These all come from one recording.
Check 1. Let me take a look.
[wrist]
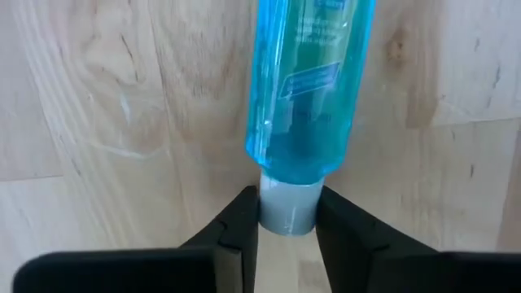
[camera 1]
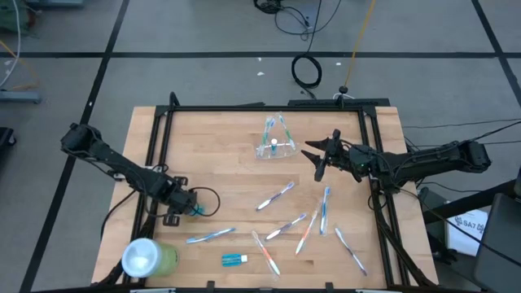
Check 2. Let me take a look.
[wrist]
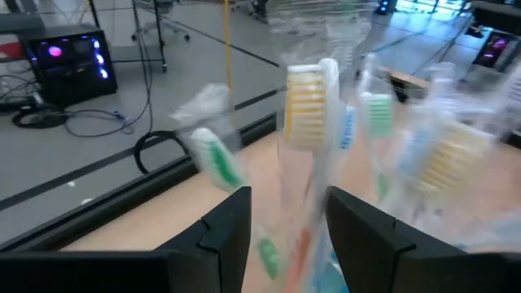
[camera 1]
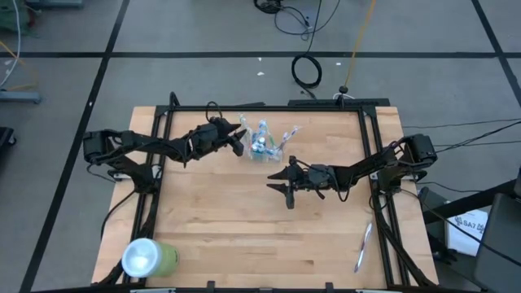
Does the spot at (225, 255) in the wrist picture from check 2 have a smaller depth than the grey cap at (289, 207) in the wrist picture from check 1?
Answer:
Yes.
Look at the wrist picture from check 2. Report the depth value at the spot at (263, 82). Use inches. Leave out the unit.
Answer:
97.0
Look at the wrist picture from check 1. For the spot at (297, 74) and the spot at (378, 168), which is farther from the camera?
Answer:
spot at (378, 168)
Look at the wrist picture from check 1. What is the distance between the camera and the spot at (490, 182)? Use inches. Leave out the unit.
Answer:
4.4
